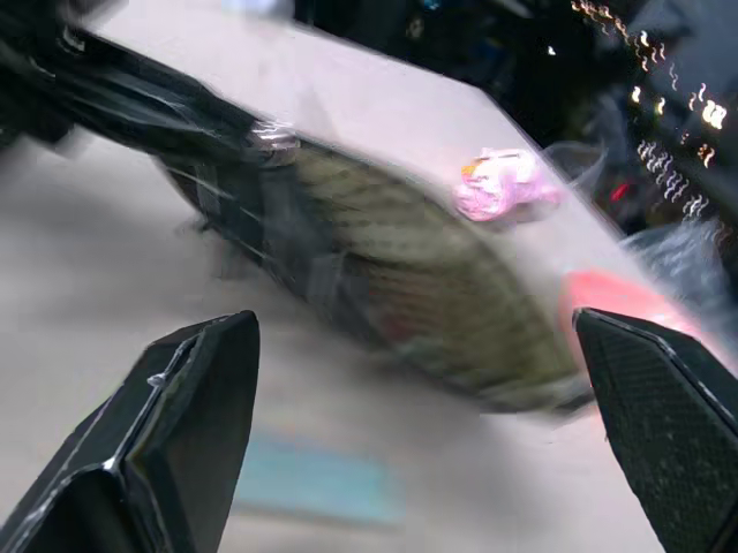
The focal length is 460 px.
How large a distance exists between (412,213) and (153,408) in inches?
5.24

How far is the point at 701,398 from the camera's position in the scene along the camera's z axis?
0.208 feet

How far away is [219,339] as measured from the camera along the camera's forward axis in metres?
0.076

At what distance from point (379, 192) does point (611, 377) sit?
11.1cm

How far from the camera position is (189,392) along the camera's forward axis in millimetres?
64

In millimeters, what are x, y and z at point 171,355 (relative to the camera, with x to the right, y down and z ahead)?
(-30, 12, 70)

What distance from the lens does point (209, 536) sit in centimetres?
6.9

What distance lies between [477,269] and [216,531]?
135mm

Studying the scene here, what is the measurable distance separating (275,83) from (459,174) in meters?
0.218

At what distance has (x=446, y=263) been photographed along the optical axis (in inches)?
7.09

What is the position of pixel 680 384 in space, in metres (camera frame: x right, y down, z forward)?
(0.047, 0.015, 0.066)

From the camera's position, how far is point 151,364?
6.8 centimetres

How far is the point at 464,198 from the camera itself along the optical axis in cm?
42.9

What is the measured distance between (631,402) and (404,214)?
0.113m

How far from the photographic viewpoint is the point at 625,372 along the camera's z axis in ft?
0.266

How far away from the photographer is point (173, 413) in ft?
0.199

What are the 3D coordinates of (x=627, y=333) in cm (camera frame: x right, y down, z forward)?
(4.7, 0.9, 8.1)
